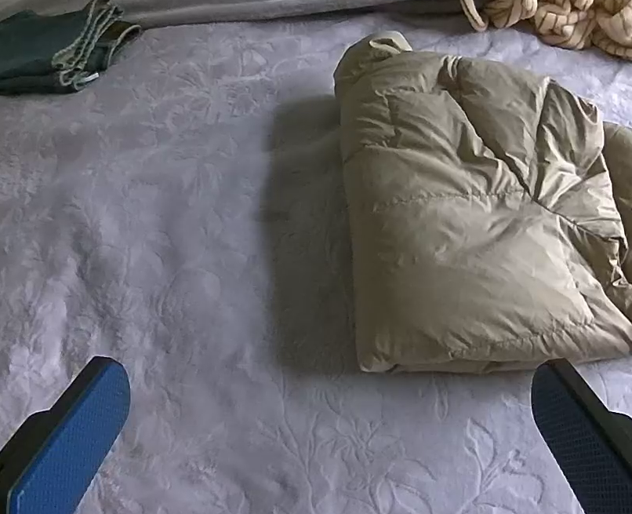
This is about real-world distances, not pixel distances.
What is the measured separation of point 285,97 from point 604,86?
1.476 ft

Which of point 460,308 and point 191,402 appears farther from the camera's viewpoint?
point 191,402

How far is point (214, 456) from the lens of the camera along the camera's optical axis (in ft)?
1.25

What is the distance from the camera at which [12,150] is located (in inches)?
23.23

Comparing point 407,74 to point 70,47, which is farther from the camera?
point 70,47

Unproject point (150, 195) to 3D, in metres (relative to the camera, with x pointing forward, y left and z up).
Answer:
(0.525, 0.187, 0.067)

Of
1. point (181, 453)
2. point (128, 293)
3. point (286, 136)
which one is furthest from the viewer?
point (286, 136)

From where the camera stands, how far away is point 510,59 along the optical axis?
62.8 centimetres

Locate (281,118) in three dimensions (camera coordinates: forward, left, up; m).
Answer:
(0.579, 0.042, 0.170)

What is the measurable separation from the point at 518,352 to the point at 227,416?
24.3cm

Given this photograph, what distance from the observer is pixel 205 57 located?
2.184 ft

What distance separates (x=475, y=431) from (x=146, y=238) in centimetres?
37.4

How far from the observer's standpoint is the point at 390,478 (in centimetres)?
35.2

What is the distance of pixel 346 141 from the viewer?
0.45 metres

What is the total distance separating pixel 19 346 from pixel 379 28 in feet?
2.14

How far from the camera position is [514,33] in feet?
2.17

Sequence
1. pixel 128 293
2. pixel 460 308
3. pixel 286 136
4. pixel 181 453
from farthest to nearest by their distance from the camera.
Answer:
pixel 286 136
pixel 128 293
pixel 181 453
pixel 460 308

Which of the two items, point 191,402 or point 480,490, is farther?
point 191,402

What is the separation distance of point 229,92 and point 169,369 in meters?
0.37

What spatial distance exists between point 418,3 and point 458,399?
59.5 cm

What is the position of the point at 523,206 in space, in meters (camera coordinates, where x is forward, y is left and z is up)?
(0.363, -0.166, 0.038)

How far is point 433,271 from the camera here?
0.34m

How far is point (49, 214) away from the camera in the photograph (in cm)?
51.8
